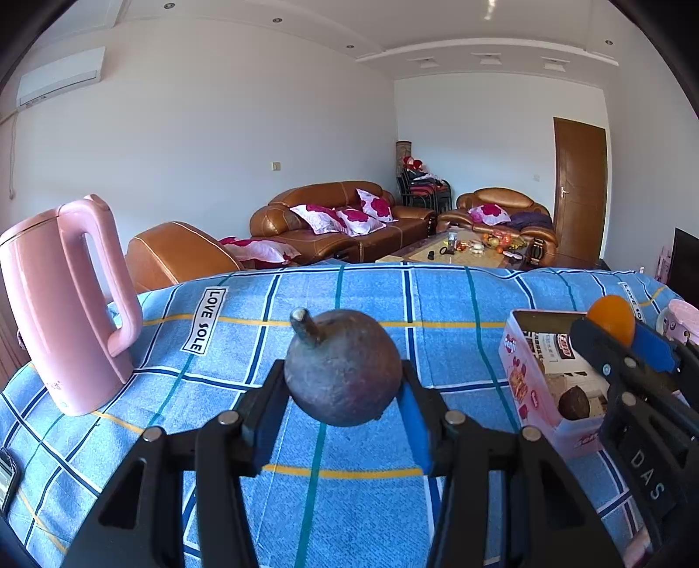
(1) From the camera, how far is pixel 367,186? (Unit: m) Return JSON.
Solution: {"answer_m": 3.09}
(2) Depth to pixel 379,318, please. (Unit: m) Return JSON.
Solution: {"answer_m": 0.28}
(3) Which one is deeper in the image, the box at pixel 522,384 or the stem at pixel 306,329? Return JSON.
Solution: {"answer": "box"}
